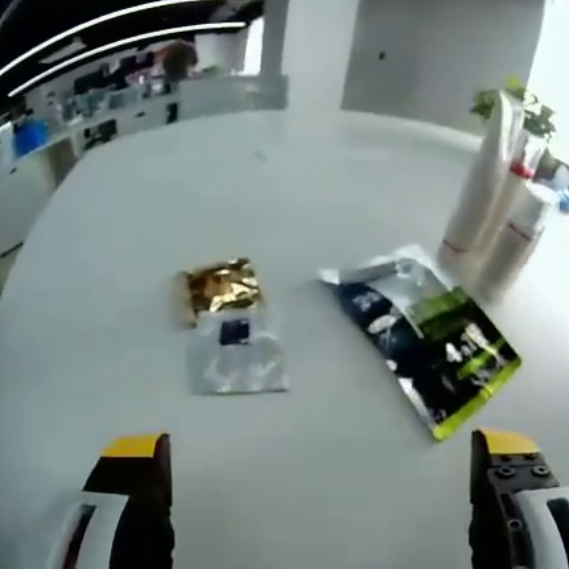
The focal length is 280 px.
Q: Which way would a fan aimed from the black-and-green pouch at the silvery sachet at (x=238, y=358) push the air, right or left as seen by the camera?
A: left
Q: Someone sees this photo reflected in a mirror. Which half, left or right, should they look at to find the black-and-green pouch?
A: left
